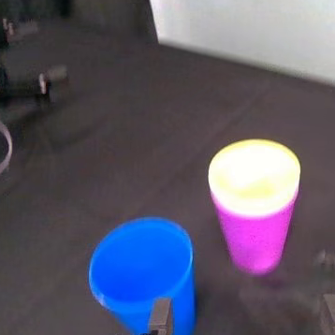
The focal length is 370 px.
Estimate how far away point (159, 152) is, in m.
0.435
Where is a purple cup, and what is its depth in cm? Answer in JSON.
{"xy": [255, 234], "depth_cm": 26.0}
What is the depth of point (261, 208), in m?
0.241
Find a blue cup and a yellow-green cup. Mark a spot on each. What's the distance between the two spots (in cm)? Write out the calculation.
Blue cup: pixel (143, 272), depth ~ 27.3 cm
Yellow-green cup: pixel (255, 169), depth ~ 26.4 cm
Gap in the image plane ~ 11.1 cm
Depth gap = 27.3 - 26.4 = 0.9 cm
Straight-line distance = sqrt(gap in the image plane**2 + depth gap**2) = sqrt(11.1**2 + 0.9**2) = 11.1 cm
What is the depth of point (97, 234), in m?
0.351
